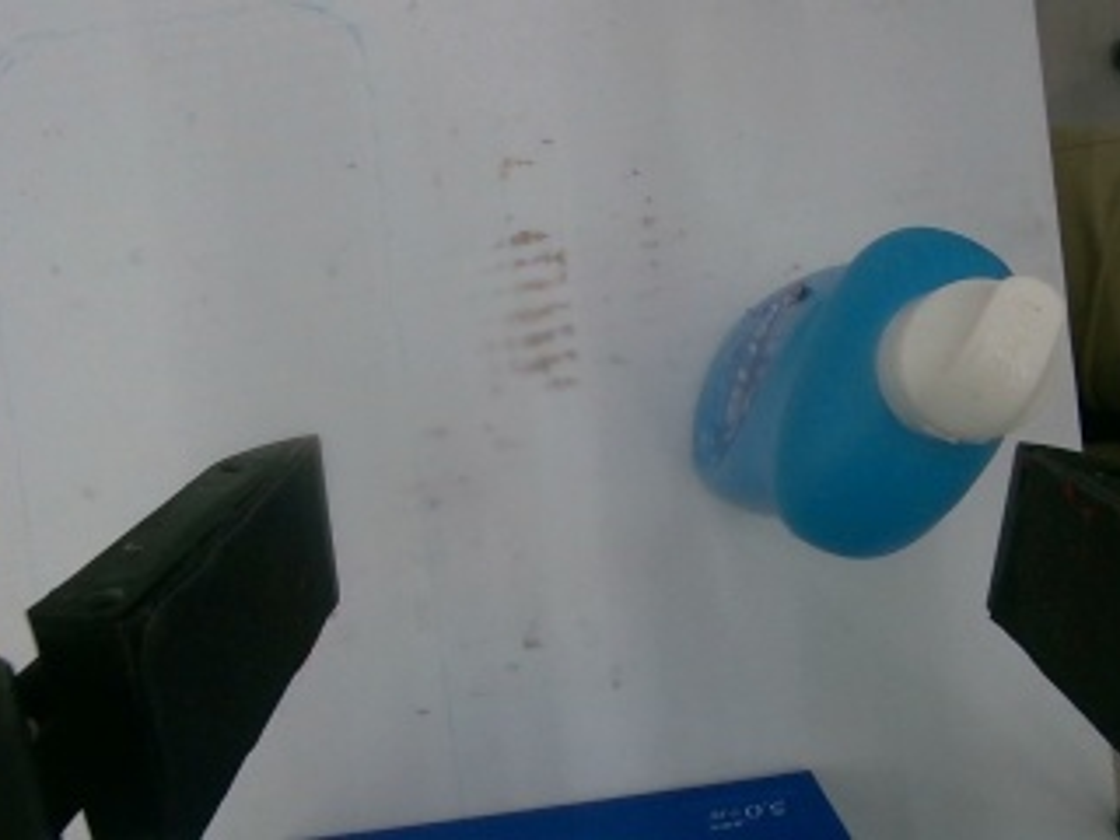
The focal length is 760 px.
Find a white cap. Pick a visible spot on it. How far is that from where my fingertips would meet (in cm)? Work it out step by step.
Where the fingertips would meet: at (649, 472), depth ≈ 11.4 cm
White cap: at (967, 344), depth ≈ 15.1 cm
Forward = object depth − fingertip depth = 15.1 − 11.4 = 3.7 cm
Right of the fingertips ≈ 6.7 cm
Down from the fingertips ≈ -2.3 cm
Total distance = √(forward² + right² + down²) = √(3.7² + 6.7² + (-2.3)²) = 8.0 cm
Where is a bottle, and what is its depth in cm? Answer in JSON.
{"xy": [880, 369], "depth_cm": 16.7}
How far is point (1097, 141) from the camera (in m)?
0.52
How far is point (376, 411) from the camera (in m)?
0.34
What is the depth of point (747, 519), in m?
0.35
